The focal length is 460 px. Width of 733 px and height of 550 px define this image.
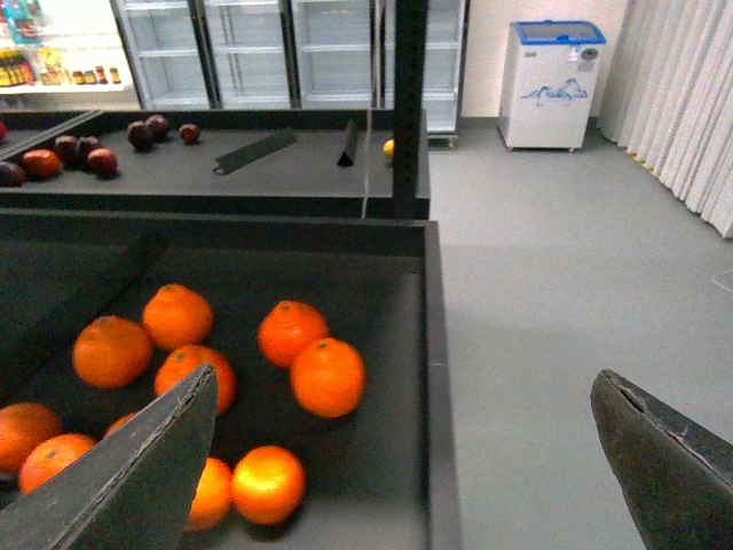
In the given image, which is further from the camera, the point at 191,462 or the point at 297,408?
the point at 297,408

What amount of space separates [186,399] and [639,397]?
0.282ft

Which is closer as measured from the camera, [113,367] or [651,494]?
[651,494]

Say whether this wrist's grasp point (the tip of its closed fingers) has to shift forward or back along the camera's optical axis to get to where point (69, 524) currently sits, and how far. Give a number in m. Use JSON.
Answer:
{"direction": "back", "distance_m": 0.042}

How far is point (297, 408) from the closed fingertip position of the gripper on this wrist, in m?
0.532

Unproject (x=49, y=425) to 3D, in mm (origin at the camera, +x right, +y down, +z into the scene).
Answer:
(-371, 170, 529)

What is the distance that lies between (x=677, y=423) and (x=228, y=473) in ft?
1.572

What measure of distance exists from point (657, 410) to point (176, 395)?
89 mm

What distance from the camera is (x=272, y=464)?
46.3cm

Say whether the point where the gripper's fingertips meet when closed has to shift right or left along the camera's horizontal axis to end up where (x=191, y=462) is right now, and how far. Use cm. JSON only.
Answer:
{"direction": "left", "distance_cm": 4.1}

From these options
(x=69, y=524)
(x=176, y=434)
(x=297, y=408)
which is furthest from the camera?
(x=297, y=408)

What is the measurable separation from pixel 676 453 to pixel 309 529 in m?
0.460

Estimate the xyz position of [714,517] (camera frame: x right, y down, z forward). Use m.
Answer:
(0.053, 0.036, 0.069)

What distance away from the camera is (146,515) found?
7.4cm

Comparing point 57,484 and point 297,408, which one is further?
point 297,408

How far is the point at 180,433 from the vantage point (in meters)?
0.082

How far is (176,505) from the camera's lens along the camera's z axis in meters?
0.083

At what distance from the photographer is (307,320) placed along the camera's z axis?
2.091 feet

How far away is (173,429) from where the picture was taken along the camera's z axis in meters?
0.079

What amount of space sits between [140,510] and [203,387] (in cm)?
2.5

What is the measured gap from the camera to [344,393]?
0.551 meters

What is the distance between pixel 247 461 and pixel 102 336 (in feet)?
0.972

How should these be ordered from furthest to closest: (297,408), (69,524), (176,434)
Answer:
(297,408) → (176,434) → (69,524)

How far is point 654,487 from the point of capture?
0.081 m

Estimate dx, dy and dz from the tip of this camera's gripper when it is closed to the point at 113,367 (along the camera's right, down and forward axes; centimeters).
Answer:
(-34.6, 9.3, 50.6)

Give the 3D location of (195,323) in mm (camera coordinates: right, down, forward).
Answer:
(-253, 64, 672)

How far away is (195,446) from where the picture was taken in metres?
0.088
